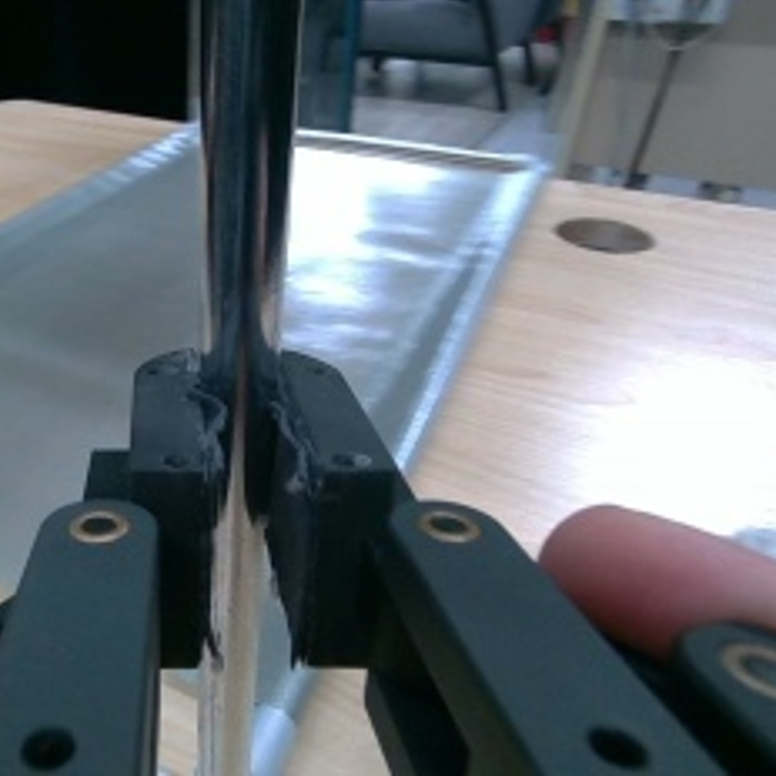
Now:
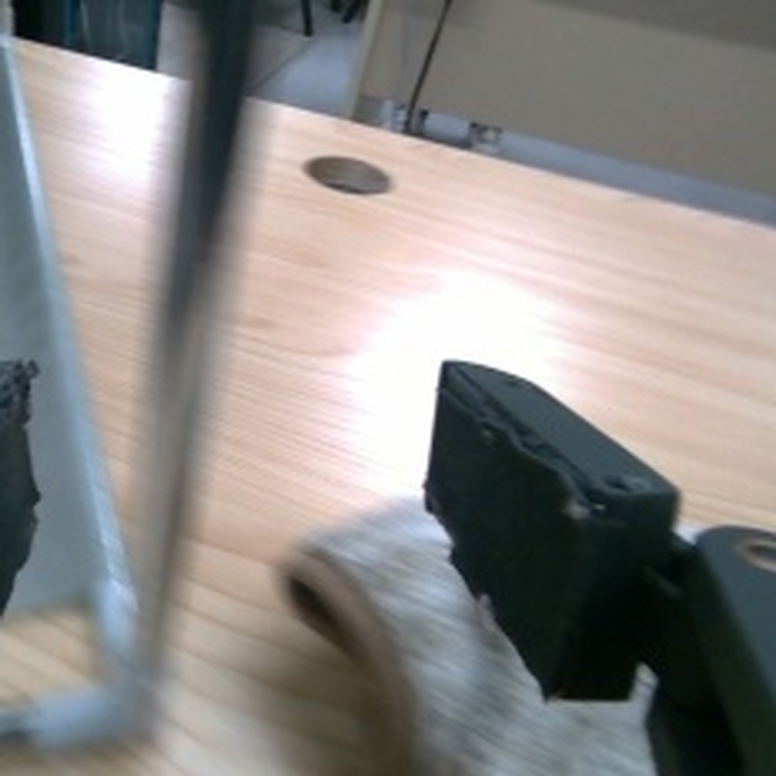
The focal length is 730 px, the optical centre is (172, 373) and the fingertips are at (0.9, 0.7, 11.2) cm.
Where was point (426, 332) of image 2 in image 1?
[717, 381]
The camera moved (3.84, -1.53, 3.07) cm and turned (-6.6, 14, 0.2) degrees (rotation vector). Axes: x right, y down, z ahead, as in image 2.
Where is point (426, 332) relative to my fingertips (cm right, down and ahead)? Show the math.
In image 1: (717, 381)
Lens distortion: too large to triangulate
Estimated depth ≈ 29.6 cm
Right of the camera = (x − centre x) × depth / focal length = (426 − 172) × 29.6 / 730 = 10.3 cm
Down from the camera = (y − centre y) × depth / focal length = (332 − 373) × 29.6 / 730 = -1.7 cm
Offset = (right, down, depth) − fingertips = (10.3, -1.7, 29.6) − (0.9, 0.7, 11.2) = (9.4, -2.4, 18.4) cm
Between the fingers? no
